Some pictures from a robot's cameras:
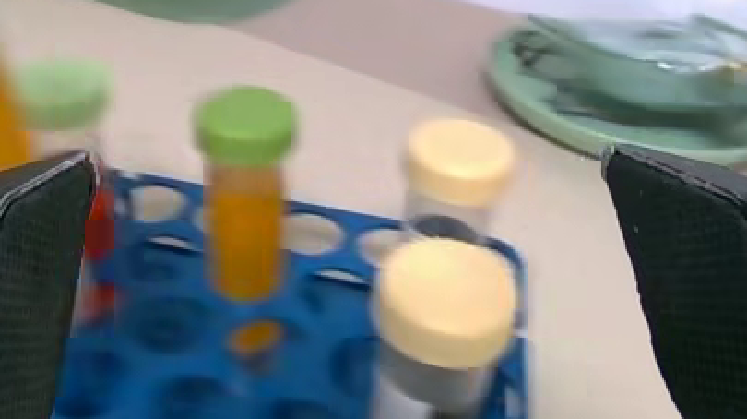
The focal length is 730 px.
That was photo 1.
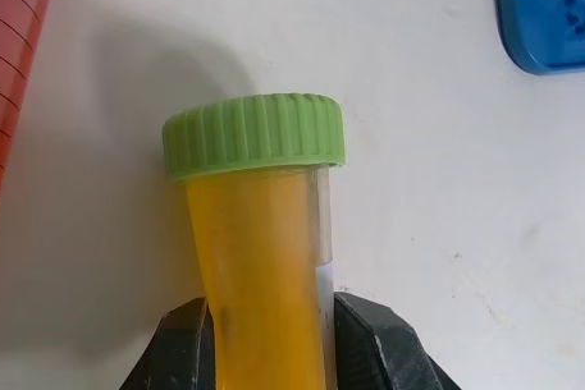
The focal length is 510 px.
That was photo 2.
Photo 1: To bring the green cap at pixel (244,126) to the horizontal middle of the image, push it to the right.
